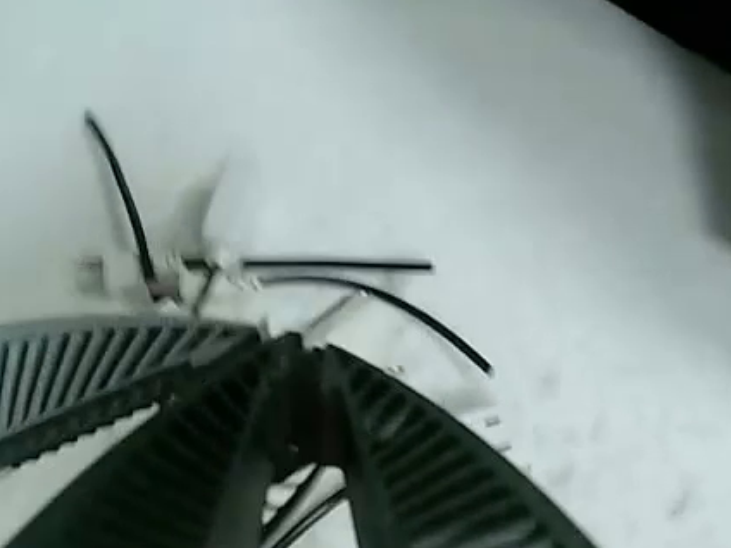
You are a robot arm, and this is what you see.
Checking: how far is the spot at pixel (452, 538) from my camera right now (centimetres)? Answer in a sentence. Answer: The spot at pixel (452, 538) sits about 8.6 cm away.
Distance from the spot at pixel (452, 538) to the spot at pixel (674, 311) (centimetres)? Tell me briefly. Answer: Approximately 32.2 cm.
Does the spot at pixel (238, 497) lie farther from the camera than the spot at pixel (19, 230)? True or false? Answer: false
